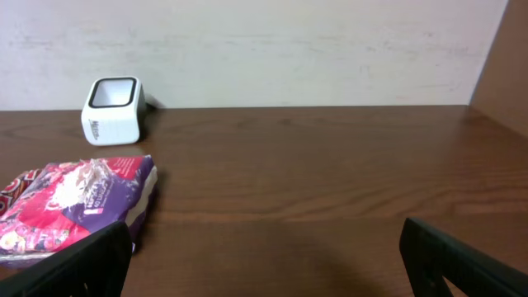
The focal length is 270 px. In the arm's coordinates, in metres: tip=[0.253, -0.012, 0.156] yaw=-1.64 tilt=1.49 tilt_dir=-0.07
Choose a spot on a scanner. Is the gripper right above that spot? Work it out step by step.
Scanner: pixel (115, 110)
Spot straight below the gripper: below the image
Offset right in the image ≈ -0.242 m
Offset up in the image ≈ 0.340 m
Image right, in the arm's axes = (cos(yaw), sin(yaw)) = (cos(-1.64), sin(-1.64)) = (-0.069, -0.998)
Image up, in the arm's axes = (-sin(yaw), cos(yaw)) = (0.998, -0.069)
Move = offset right × image right + offset up × image up = -0.242 × (-0.069, -0.998) + 0.340 × (0.998, -0.069) = (0.356, 0.218) m
Goal = tip + move = (0.253, -0.012) + (0.356, 0.218) = (0.609, 0.206) m
Distance to move = √(0.356² + 0.218²) = 0.417 m
Lined up (within 0.02 m)? 0.417 ≥ 0.02, so no
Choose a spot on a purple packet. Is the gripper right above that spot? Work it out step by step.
Purple packet: pixel (74, 202)
Spot straight below the gripper: below the image
Offset right in the image ≈ -0.180 m
Offset up in the image ≈ 0.129 m
Image right, in the arm's axes = (cos(yaw), sin(yaw)) = (cos(-1.64), sin(-1.64)) = (-0.069, -0.998)
Image up, in the arm's axes = (-sin(yaw), cos(yaw)) = (0.998, -0.069)
Move = offset right × image right + offset up × image up = -0.180 × (-0.069, -0.998) + 0.129 × (0.998, -0.069) = (0.141, 0.171) m
Goal = tip + move = (0.253, -0.012) + (0.141, 0.171) = (0.394, 0.159) m
Distance to move = √(0.141² + 0.171²) = 0.222 m
Lined up (within 0.02 m)? 0.222 ≥ 0.02, so no
